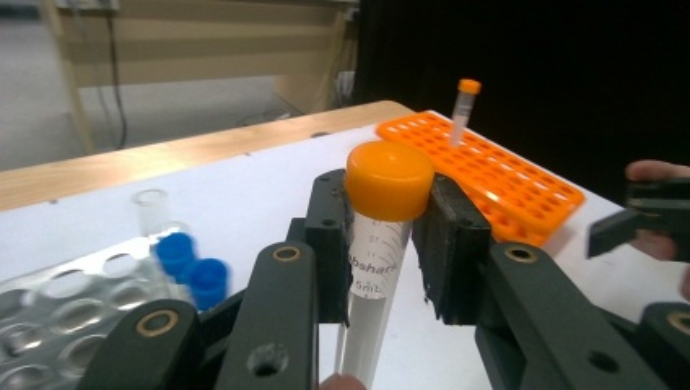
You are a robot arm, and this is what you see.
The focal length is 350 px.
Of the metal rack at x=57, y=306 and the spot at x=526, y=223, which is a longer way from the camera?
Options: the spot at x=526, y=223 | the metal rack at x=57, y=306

the spot at x=526, y=223

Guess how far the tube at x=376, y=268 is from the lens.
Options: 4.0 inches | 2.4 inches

4.0 inches

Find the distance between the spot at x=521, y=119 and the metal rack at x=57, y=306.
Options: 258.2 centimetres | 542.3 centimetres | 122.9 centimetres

122.9 centimetres

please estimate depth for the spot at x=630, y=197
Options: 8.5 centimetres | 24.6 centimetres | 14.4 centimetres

24.6 centimetres

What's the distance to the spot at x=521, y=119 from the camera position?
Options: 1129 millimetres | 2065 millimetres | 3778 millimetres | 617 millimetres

1129 millimetres

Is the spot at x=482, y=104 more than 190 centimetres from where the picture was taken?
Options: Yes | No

No

